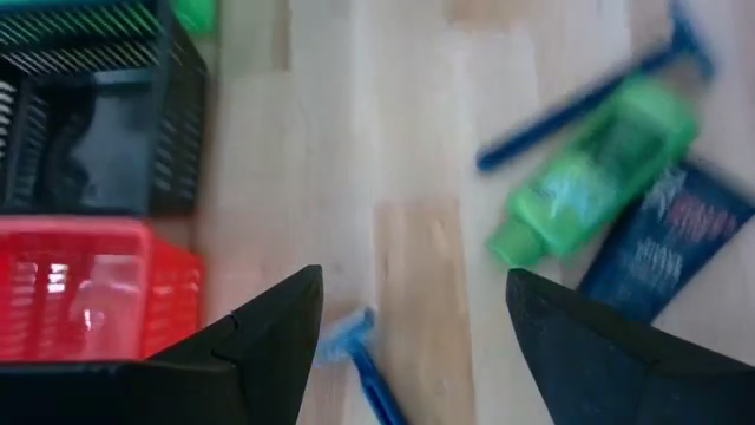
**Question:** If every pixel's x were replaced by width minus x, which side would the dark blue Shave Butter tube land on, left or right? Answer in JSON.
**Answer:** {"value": "left"}

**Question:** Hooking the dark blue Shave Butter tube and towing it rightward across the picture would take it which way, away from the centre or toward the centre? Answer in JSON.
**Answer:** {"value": "away from the centre"}

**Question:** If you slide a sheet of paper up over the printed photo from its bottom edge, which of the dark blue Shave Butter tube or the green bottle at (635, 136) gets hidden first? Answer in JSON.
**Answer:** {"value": "the dark blue Shave Butter tube"}

